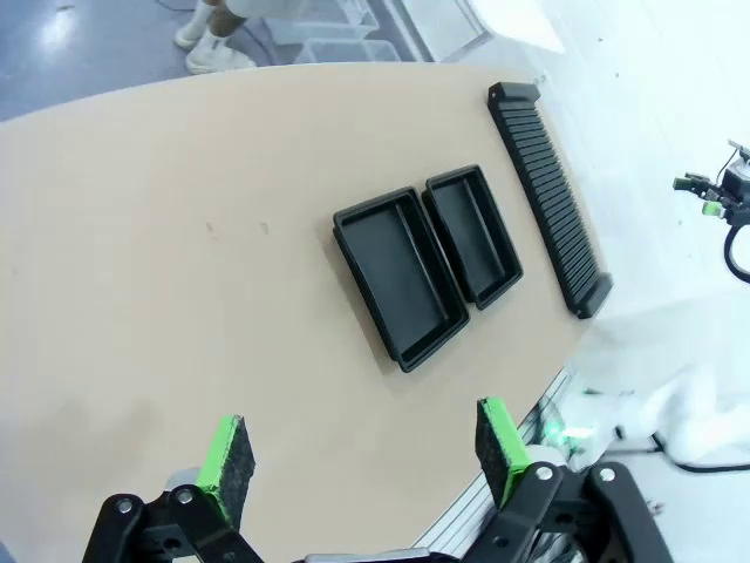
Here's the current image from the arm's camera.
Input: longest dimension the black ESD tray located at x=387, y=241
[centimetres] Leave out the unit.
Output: 18.9
